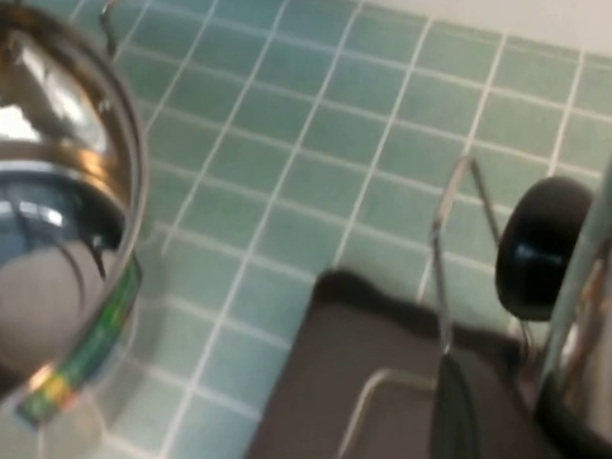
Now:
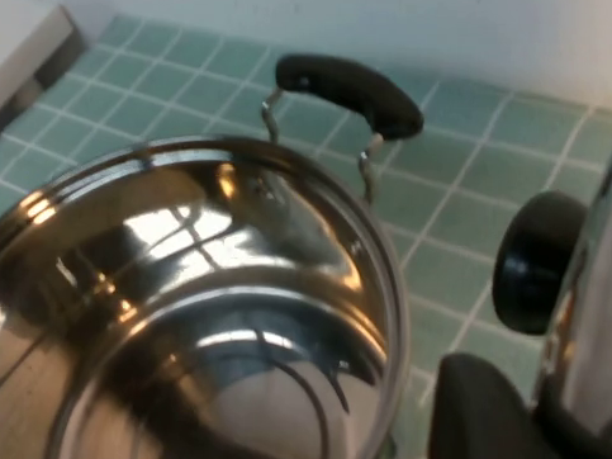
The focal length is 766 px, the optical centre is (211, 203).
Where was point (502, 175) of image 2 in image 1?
[226, 50]
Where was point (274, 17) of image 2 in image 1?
out of view
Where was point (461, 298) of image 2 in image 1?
[194, 160]
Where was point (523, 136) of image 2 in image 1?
[244, 14]
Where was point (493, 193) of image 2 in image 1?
[219, 66]
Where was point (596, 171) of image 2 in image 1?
[301, 45]
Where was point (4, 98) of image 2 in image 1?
out of view
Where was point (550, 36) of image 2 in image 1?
out of view
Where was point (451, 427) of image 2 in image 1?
on the gripper
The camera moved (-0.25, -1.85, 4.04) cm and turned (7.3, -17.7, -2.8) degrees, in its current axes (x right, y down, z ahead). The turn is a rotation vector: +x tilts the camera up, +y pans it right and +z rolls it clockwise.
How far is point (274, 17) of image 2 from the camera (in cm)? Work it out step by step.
Same point in image 1: out of view, so can't triangulate
Depth ≈ 64.2 cm
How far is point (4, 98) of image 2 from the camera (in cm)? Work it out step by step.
Same point in image 1: out of view, so can't triangulate
Depth ≈ 81.7 cm
